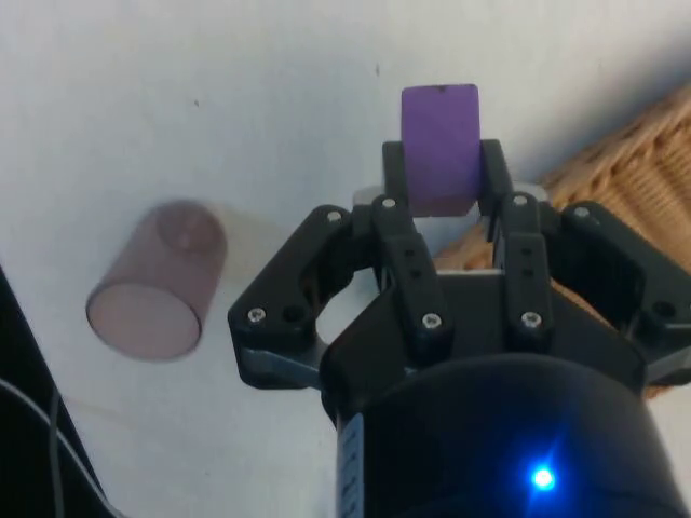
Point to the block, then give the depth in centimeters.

(441, 148), 21.3cm

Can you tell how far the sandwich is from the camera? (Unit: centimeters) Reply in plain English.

I'd need a view that shows the sandwich, and this one doesn't.

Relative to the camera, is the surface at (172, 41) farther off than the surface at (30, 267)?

no

